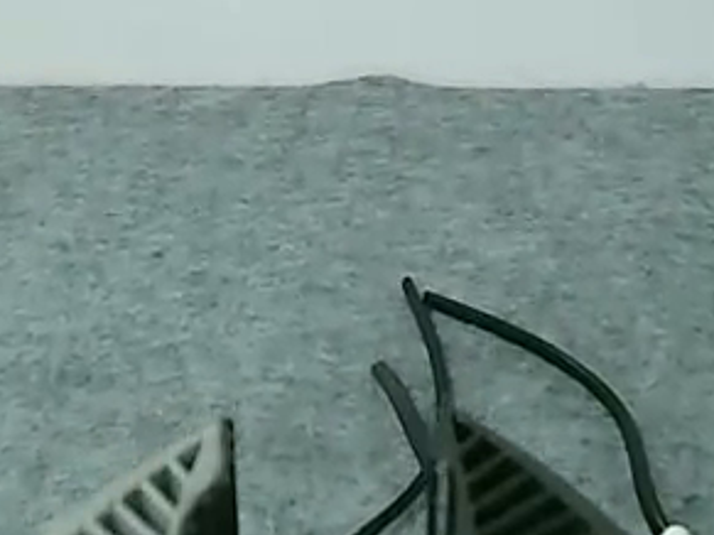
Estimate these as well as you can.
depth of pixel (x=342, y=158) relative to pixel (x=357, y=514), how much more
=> Pixel (x=342, y=158) is farther by 14.6 cm.
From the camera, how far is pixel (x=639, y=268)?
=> Pixel (x=639, y=268) sits about 35.2 cm away.
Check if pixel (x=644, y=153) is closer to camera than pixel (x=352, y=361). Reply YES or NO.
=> NO
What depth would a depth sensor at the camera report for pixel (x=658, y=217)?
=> 37.6 cm.
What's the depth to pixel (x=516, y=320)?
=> Around 33.7 cm.
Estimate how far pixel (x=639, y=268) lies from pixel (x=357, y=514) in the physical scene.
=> My estimate is 13.1 cm.
